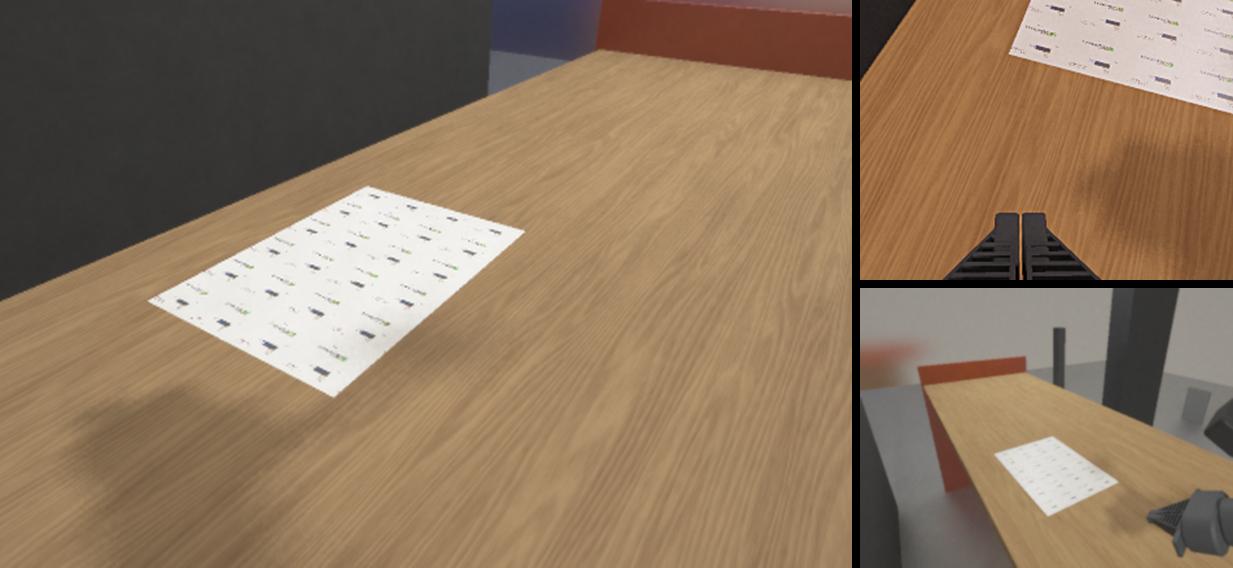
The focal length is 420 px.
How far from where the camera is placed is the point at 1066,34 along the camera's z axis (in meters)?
0.37

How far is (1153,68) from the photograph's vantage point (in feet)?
1.20

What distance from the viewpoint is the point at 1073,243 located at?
0.916ft

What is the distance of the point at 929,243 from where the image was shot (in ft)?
0.88

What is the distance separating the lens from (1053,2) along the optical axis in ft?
1.29
